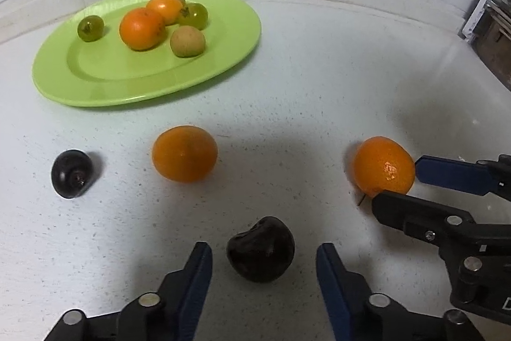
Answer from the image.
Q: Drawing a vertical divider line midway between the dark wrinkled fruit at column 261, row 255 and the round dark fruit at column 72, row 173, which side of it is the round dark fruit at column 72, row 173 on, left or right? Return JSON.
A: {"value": "left"}
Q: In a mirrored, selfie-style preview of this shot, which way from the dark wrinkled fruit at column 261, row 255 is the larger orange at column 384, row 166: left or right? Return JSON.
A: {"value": "left"}
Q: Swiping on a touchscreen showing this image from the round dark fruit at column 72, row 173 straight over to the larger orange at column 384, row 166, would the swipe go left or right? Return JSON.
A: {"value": "right"}
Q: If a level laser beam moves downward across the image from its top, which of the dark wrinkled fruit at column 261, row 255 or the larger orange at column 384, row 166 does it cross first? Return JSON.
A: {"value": "the larger orange"}
